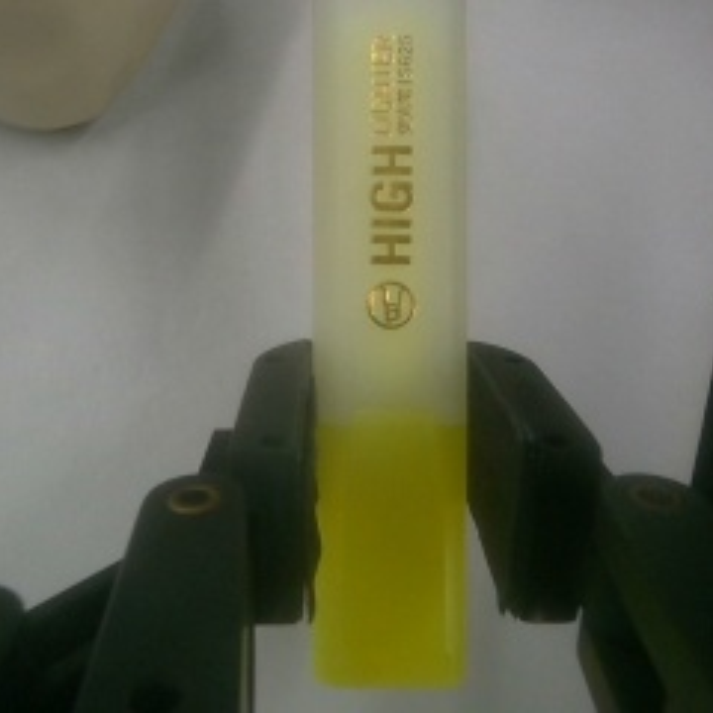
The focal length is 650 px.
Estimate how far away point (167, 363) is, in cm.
14.5
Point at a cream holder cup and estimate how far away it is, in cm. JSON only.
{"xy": [31, 60], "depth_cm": 12.6}
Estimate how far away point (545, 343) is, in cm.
16.0
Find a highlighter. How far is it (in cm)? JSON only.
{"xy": [390, 63], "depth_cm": 8.4}
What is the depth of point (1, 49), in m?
0.122
